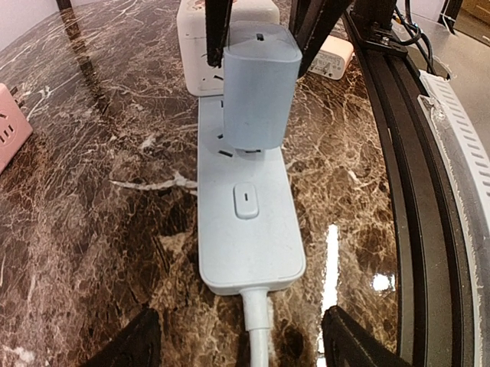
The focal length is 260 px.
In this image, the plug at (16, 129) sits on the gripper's left.
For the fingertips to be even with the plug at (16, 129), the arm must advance 4 in.
